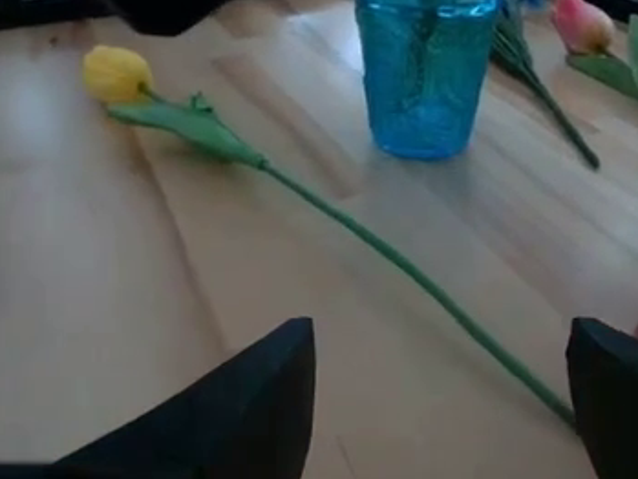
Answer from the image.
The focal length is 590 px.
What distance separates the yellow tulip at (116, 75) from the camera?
34.2 centimetres or so.
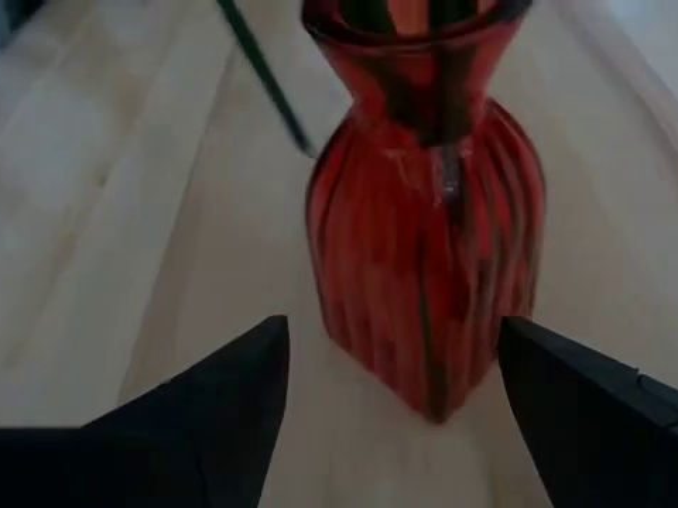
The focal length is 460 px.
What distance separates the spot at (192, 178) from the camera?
22.5 centimetres or so.
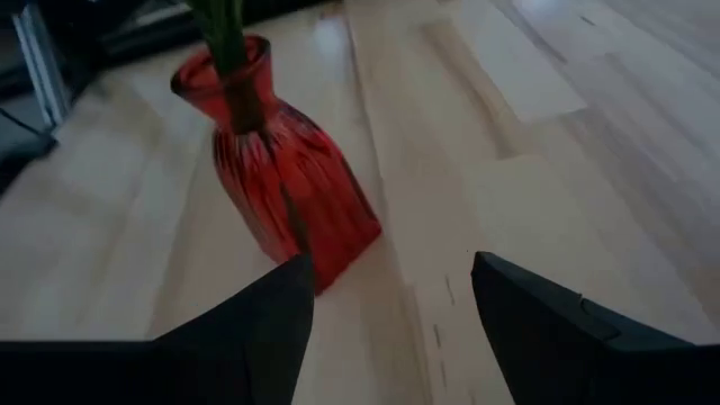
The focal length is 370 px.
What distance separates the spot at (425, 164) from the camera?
22.3 centimetres or so.
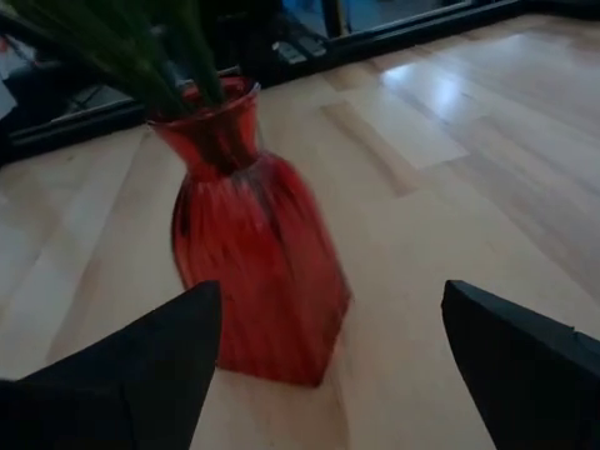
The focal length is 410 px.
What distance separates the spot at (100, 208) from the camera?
34.1 centimetres or so.
